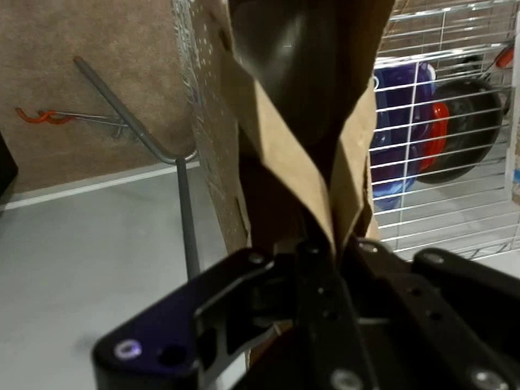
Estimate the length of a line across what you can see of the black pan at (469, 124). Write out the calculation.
Actual size ≈ 22.9 cm
Edges: (455, 177), (473, 77)
Size in pixels = √((473 - 455)² + (177 - 77)²) = 102 px
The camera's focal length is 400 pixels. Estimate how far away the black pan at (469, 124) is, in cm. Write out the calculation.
Distance = focal length · actual size / size in pixels = 400 · 22.9 / 102 = 89.8 cm
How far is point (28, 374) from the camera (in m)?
0.845
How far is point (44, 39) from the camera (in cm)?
132.4
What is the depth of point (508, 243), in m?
0.919
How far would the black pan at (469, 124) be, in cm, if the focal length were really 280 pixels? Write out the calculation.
Distance = focal length · actual size / size in pixels = 280 · 22.9 / 102 = 62.9 cm
